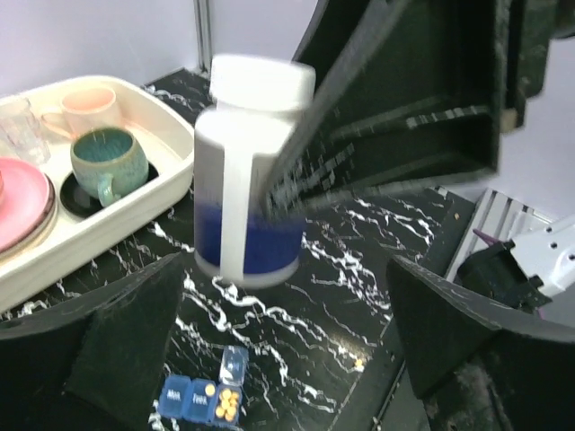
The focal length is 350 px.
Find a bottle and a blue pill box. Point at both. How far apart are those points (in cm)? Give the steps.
Bottle: at (262, 94), depth ≈ 12.0 cm
Blue pill box: at (236, 356), depth ≈ 40.0 cm
Offset across the image ≈ 20.7 cm
Depth offset = 40.0 − 12.0 = 28.0 cm
Straight-line distance = √(offset across the image² + depth offset²) = √(20.7² + 28.0²) = 34.8 cm
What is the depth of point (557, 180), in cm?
60.2
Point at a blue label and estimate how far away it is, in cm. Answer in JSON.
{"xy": [272, 242], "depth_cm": 14.3}
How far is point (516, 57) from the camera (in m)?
0.103
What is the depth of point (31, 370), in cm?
6.1
